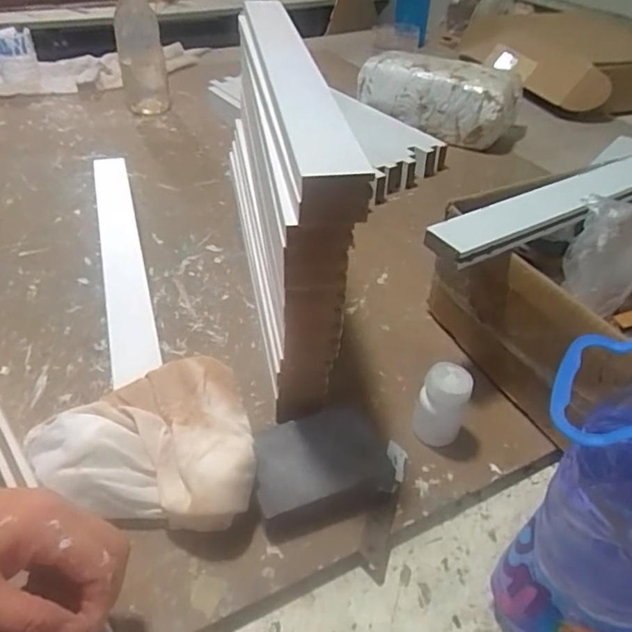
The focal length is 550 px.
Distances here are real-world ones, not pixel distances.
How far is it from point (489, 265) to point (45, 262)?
0.473 meters

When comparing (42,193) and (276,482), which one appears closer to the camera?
(276,482)

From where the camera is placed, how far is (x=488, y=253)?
42.0 cm

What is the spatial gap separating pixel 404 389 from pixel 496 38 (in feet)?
2.963

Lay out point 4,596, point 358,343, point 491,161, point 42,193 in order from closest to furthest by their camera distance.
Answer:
point 4,596, point 358,343, point 42,193, point 491,161

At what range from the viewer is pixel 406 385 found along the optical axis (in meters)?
0.489

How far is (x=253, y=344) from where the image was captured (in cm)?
52.8

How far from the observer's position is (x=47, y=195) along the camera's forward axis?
73.5cm

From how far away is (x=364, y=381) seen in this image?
1.613 ft

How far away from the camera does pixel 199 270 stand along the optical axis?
0.617 m

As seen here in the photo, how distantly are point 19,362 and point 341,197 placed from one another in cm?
35.9

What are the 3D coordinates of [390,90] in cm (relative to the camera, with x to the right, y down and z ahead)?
(11.8, -36.1, 87.7)

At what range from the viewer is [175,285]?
59.2 cm

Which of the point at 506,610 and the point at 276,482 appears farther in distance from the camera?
the point at 276,482

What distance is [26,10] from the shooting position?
1843 mm

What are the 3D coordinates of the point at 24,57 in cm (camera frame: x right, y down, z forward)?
(-57.7, -51.2, 108.9)

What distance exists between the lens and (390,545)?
15.12 inches

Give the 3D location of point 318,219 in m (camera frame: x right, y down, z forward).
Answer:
(0.001, -0.053, 0.302)

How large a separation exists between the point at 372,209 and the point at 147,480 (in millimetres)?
473

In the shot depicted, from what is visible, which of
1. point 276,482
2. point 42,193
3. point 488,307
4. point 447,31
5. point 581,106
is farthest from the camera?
point 447,31

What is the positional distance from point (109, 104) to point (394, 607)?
976 millimetres

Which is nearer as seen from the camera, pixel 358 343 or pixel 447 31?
pixel 358 343

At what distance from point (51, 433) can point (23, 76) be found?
101.3cm
